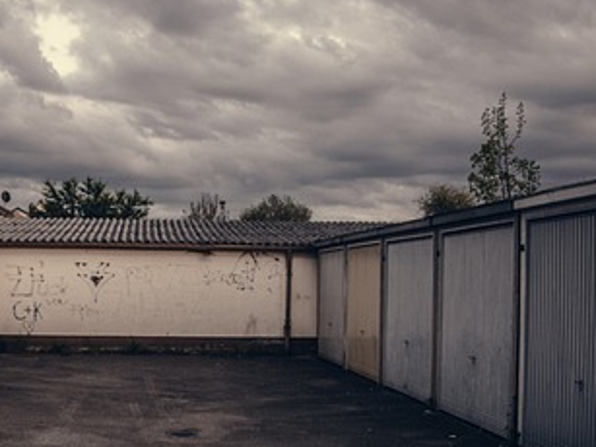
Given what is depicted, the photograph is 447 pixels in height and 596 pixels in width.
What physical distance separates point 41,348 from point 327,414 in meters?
11.1

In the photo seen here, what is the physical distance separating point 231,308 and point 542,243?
1269 centimetres

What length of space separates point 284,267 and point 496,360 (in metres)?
11.3

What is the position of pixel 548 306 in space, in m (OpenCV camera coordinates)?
(2.76, 0.94, 9.73)

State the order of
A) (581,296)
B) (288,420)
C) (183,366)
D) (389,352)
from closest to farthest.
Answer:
(581,296)
(288,420)
(389,352)
(183,366)

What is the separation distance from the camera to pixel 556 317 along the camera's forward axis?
9.55 meters

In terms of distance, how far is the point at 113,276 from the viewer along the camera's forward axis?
21.2m

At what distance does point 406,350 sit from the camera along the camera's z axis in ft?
47.4

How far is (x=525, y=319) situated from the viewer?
1028cm

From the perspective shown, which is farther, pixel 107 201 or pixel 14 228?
pixel 107 201

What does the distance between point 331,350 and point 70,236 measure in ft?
25.2

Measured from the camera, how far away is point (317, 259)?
71.9ft

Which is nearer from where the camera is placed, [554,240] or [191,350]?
[554,240]

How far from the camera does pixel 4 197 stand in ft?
210

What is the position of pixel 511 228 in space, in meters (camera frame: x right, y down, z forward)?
(2.61, 0.08, 10.82)

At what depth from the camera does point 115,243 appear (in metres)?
21.1

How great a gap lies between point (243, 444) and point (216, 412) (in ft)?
7.46

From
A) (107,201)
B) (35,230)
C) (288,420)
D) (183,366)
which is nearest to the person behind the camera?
(288,420)

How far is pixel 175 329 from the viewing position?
2136cm

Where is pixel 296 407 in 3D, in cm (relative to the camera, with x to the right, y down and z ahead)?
(-3, 284, 1277)

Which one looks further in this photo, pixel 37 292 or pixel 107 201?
pixel 107 201

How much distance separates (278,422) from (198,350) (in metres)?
10.3

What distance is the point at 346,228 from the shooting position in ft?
86.4
